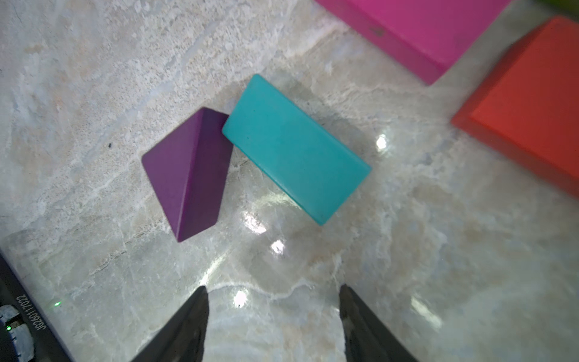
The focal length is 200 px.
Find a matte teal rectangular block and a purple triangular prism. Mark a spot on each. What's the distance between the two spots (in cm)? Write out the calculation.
Matte teal rectangular block: at (296, 148), depth: about 8.2 cm
Purple triangular prism: at (187, 172), depth: about 8.6 cm
Difference in the image plane: about 4.6 cm
Depth difference = 8.6 - 8.2 = 0.4 cm
Straight-line distance = sqrt(difference in the image plane^2 + depth difference^2) = sqrt(4.6^2 + 0.4^2) = 4.6 cm
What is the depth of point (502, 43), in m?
0.069
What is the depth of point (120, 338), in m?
0.163
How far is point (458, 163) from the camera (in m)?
0.077
